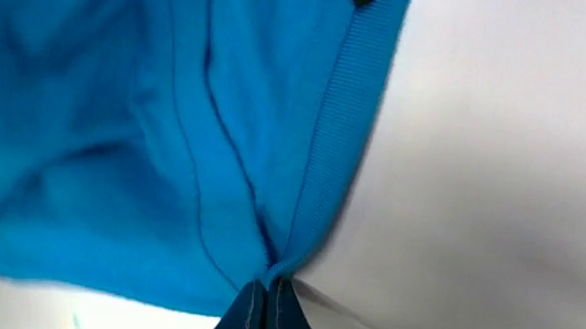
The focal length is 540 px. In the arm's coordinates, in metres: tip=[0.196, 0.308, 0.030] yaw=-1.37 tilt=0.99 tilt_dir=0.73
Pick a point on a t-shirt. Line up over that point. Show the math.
T-shirt: pixel (96, 100)
Where the gripper would land: (288, 289)
Gap right in the image ≈ -0.075 m
Gap up in the image ≈ 0.061 m
Image right, in the arm's axes = (cos(yaw), sin(yaw)) = (cos(-1.37), sin(-1.37)) = (0.199, -0.980)
Image up, in the arm's axes = (-sin(yaw), cos(yaw)) = (0.980, 0.199)
Move = gap right × image right + gap up × image up = -0.075 × (0.199, -0.980) + 0.061 × (0.980, 0.199) = (0.045, 0.086) m
New position = tip + move = (0.196, 0.308) + (0.045, 0.086) = (0.241, 0.394) m
Distance to move = √(0.045² + 0.086²) = 0.097 m
Lined up already (within 0.02 m)? 0.097 ≥ 0.02, so no
